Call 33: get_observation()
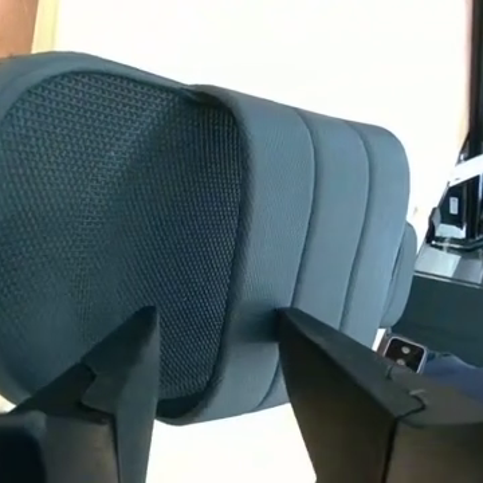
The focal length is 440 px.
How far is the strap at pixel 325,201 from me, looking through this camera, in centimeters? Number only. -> 10.7
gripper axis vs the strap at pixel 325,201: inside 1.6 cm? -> no
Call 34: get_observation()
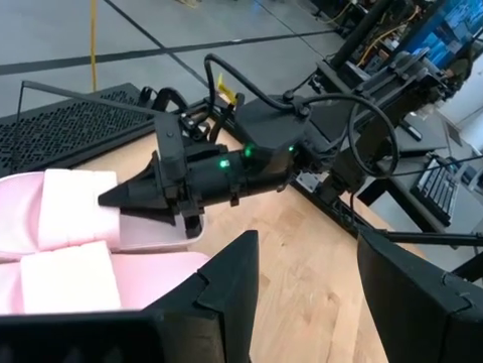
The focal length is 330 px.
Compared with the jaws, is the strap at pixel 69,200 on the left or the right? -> left
